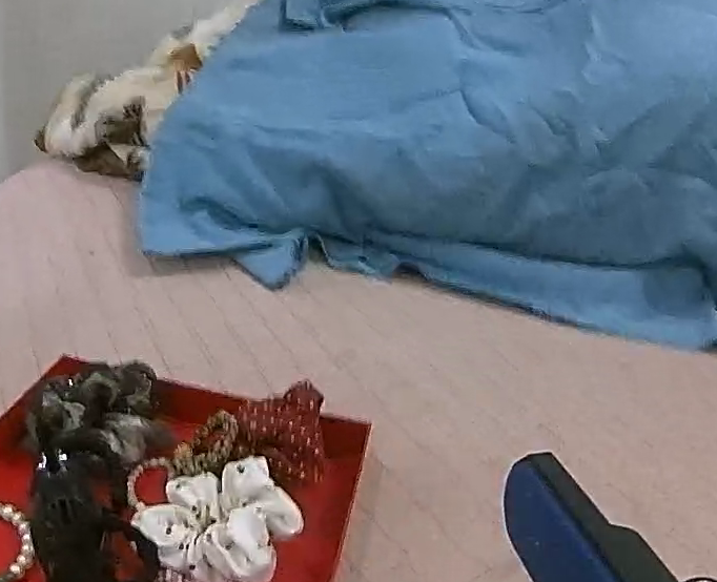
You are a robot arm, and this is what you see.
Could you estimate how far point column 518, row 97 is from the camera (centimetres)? 70.3 cm
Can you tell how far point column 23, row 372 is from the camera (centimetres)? 47.8 cm
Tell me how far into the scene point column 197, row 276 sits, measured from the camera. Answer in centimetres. 65.7 cm
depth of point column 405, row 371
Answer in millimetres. 556 mm
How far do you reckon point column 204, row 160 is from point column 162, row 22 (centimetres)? 46.2 cm
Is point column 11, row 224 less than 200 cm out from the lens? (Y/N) Y
